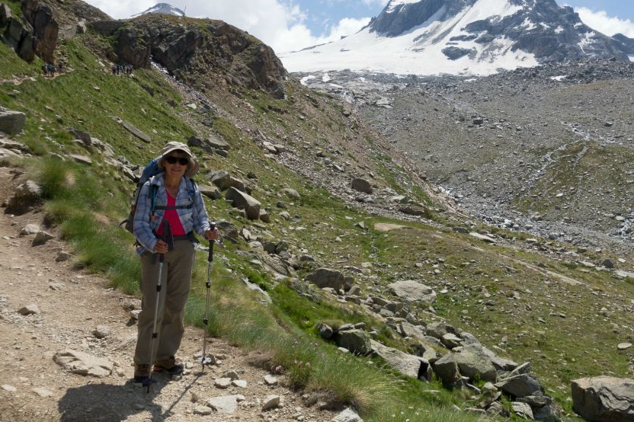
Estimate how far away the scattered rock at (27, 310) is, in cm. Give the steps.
Edge pixels: (17, 312), (39, 309)
True size ~ 36.0 cm
Size in the image = sqrt((39 - 17)**2 + (312 - 309)**2) = 22 px
Focal length ~ 490 px
Distance from the camera = focal length * true size / size in the image = 490 * 36.0 / 22 = 801.8 cm
